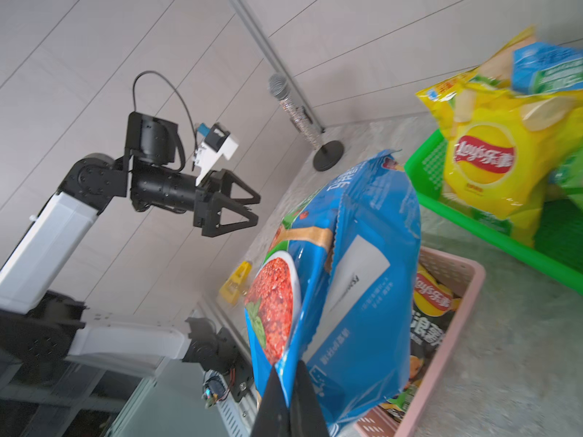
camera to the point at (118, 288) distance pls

71.0 cm.

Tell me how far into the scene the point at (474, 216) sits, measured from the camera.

37.6 cm.

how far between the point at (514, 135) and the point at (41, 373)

70.6 cm.

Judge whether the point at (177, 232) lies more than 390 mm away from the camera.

Yes.

